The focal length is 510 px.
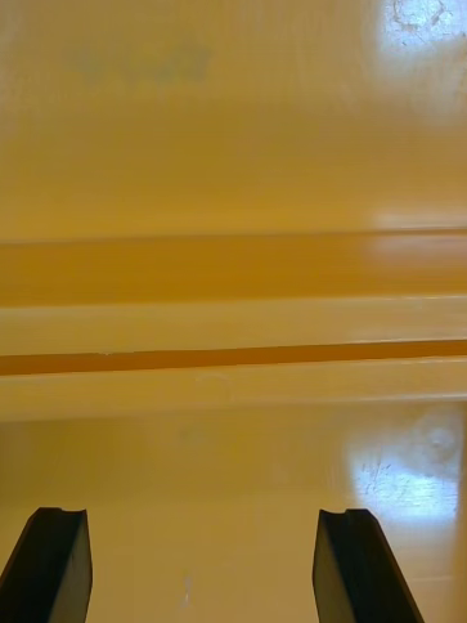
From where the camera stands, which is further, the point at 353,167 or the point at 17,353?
the point at 353,167

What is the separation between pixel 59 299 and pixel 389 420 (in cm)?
16.2

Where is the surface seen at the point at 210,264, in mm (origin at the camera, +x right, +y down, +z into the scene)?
(-8, -16, 174)

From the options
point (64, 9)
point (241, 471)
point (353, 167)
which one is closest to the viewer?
point (64, 9)

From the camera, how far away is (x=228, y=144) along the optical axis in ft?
0.62

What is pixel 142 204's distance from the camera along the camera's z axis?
0.641ft

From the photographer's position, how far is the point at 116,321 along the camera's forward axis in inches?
5.65

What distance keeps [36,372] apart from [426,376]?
0.12 m

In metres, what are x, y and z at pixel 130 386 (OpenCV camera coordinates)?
(-0.030, 0.022, 0.150)

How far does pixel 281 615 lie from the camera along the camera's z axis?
0.28m

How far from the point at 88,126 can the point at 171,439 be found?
139 millimetres

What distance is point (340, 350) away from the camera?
0.506 ft

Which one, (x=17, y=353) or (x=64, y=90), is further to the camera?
(x=64, y=90)

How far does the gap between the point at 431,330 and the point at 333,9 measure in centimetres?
11.8

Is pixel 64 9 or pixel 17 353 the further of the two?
pixel 64 9

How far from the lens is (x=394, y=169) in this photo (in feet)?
0.65

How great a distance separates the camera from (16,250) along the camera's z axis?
0.19 meters

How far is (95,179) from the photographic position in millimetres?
191

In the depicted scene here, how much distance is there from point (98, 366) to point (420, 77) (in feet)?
0.51

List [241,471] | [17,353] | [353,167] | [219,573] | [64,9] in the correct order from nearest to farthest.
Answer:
[17,353], [64,9], [353,167], [241,471], [219,573]

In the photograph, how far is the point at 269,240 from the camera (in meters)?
0.20

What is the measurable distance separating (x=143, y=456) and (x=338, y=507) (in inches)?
3.88

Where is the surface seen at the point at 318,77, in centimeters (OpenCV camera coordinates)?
(3.1, -8.7, 18.4)
